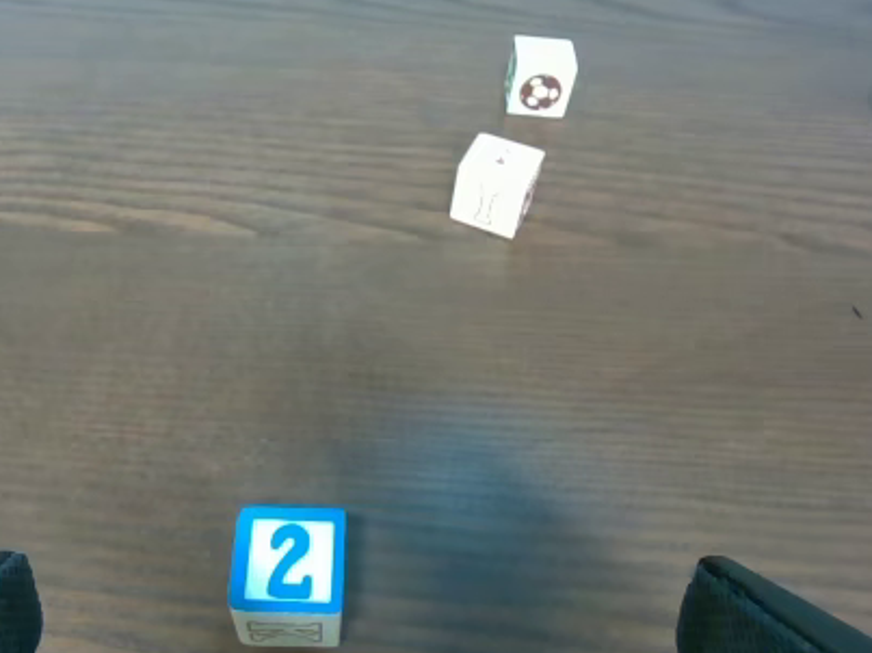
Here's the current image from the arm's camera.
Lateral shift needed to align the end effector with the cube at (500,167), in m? right by 0.063 m
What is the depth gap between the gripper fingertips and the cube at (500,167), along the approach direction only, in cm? around 22.9 cm
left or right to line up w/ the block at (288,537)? left
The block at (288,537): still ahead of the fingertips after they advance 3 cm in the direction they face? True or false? true
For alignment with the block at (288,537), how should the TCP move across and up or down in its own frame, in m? left by 0.017 m, then down by 0.059 m
